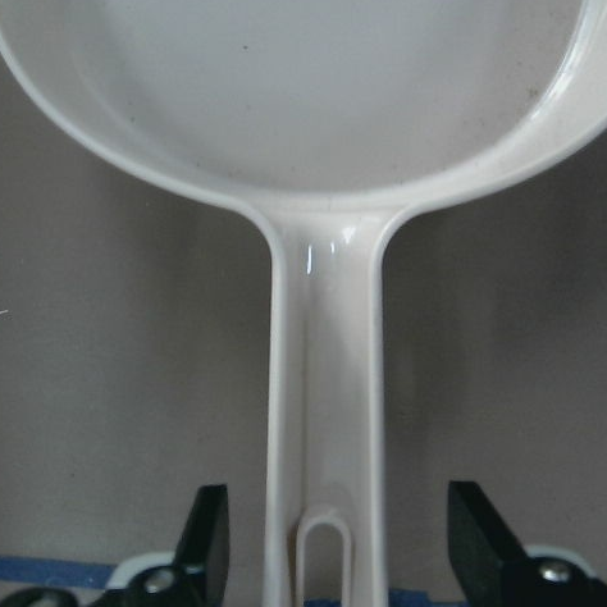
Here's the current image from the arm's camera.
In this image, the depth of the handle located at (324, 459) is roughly 17 centimetres.
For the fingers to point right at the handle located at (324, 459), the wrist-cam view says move up.
